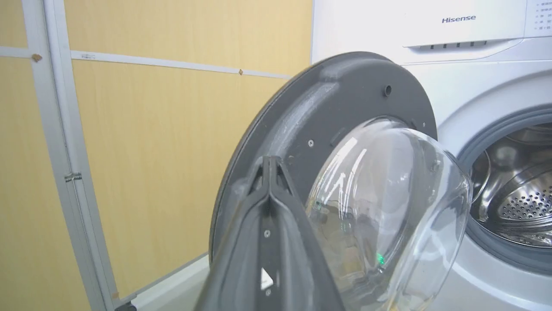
point (127, 74) depth value:
51.7 centimeters.
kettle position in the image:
No kettle in view.
door pixel:
(328, 107)
point (321, 141) z-depth:
23.2 centimeters.
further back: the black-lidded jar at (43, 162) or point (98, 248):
No black-lidded jar in view.
